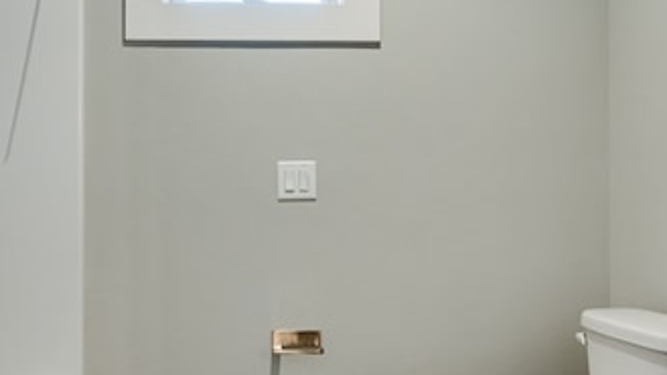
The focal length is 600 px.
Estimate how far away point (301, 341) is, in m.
1.823
